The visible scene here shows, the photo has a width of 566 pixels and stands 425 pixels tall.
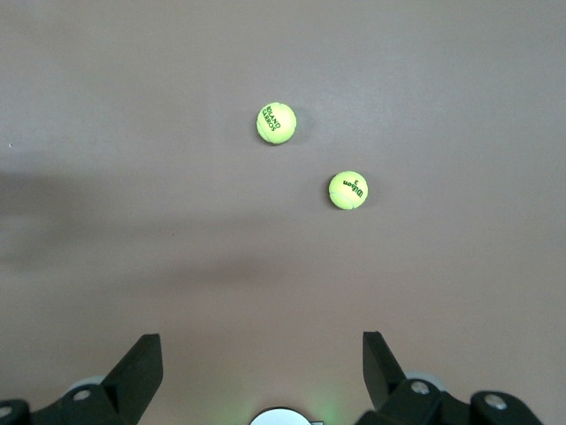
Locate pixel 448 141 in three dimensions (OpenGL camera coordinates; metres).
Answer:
(0.302, 0.134, -0.627)

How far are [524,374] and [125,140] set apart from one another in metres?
0.922

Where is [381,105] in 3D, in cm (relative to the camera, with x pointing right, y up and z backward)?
(17.5, 19.5, -61.7)

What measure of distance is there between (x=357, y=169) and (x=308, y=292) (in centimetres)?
25.6

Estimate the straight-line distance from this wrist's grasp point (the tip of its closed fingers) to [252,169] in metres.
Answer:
0.495

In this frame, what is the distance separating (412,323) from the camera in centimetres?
68.5

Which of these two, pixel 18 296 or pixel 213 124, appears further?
pixel 18 296

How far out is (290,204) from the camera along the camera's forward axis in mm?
647

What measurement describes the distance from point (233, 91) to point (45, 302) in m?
0.556

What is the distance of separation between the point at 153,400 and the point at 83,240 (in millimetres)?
363

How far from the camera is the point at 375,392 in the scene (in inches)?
4.99

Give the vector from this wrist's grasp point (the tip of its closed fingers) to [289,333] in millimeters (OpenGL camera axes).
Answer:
(20, -180, -524)

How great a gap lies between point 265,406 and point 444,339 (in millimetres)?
395

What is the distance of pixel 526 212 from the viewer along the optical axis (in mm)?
648

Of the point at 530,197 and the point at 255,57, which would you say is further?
the point at 530,197

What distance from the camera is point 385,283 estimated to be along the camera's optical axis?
672 mm

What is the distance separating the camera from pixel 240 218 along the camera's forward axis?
650 mm

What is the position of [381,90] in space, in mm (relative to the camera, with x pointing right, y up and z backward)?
(173, 221, -613)

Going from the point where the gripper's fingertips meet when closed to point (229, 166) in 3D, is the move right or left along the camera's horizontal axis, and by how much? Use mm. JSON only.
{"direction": "left", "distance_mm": 92}

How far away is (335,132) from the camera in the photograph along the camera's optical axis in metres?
0.625

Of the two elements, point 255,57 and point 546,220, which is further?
point 546,220

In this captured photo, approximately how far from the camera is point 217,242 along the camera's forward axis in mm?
657

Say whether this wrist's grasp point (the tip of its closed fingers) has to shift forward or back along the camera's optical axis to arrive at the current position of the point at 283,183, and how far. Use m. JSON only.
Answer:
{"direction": "forward", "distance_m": 0.476}

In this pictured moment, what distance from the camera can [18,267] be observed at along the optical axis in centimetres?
66.4

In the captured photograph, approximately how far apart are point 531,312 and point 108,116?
0.902 metres
